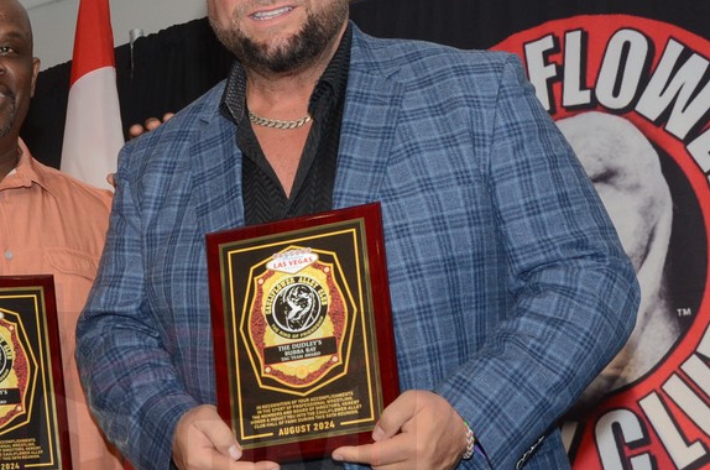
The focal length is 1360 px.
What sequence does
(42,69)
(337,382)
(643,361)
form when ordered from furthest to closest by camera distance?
(42,69), (643,361), (337,382)

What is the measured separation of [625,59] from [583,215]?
227 cm

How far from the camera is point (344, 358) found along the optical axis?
176cm

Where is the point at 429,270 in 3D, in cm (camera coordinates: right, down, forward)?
(10, 5, 183)

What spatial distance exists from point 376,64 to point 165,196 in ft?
1.23

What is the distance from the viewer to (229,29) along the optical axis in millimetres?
2041

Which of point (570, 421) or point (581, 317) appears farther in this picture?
point (570, 421)

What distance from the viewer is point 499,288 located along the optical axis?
189 cm

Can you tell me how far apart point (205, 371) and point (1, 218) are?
0.86m

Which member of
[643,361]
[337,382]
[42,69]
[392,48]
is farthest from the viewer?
[42,69]

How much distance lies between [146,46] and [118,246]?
2.88 metres

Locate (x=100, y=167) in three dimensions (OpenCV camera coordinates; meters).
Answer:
(-0.71, -0.19, 3.75)

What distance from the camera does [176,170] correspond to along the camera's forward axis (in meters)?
2.08

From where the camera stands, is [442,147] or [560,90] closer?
[442,147]

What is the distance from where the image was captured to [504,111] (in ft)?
6.26

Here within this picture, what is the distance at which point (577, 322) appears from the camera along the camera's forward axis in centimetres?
178

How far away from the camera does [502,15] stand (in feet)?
13.9

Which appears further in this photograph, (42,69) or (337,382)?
(42,69)

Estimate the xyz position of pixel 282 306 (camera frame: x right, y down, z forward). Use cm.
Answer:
(-10, 9, 180)

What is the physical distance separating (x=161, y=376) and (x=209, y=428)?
19cm

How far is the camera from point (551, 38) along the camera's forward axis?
13.6 ft

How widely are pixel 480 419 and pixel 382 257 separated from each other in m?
0.24

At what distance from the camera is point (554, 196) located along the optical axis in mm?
1858
